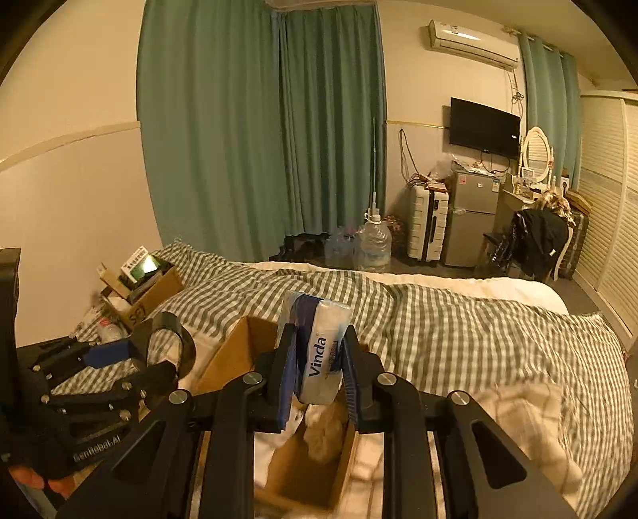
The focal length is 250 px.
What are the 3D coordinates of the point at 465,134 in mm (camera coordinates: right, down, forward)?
(1266, -1149, 1609)

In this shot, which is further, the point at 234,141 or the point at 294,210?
the point at 294,210

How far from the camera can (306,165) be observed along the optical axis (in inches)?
84.97

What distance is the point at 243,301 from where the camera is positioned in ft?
1.50

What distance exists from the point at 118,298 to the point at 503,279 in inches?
43.93

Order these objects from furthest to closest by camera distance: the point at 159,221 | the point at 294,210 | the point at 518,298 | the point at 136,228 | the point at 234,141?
the point at 294,210
the point at 234,141
the point at 159,221
the point at 136,228
the point at 518,298

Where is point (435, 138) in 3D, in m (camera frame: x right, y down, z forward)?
(1.008, -1.122, 1.745)

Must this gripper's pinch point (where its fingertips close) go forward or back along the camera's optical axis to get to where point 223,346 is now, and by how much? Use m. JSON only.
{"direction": "forward", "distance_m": 0.159}

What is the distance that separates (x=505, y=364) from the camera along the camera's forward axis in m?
0.29

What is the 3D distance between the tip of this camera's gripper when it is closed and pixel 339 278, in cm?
42.7

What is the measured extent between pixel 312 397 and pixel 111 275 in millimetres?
601

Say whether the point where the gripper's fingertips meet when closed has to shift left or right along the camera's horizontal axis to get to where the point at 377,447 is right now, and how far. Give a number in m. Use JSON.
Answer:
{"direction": "right", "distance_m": 0.079}

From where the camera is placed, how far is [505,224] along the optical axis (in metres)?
1.59

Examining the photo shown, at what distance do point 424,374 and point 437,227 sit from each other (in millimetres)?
1637

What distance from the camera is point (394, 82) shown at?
161.2 centimetres

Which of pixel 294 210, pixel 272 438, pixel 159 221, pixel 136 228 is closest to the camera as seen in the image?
pixel 272 438

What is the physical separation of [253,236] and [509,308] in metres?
1.62

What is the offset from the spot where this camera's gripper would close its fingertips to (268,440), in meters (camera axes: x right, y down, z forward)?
(-0.062, 0.171, 0.111)

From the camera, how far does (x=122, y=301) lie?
0.44 m

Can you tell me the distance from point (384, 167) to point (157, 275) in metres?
2.01

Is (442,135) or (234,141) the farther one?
(442,135)

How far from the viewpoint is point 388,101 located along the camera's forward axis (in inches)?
67.73

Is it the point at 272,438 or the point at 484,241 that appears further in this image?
the point at 484,241

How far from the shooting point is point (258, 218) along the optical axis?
5.759 feet

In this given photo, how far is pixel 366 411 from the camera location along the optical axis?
68 mm

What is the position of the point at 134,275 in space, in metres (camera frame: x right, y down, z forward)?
(-0.463, 0.018, 0.493)

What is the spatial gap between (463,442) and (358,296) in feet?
1.53
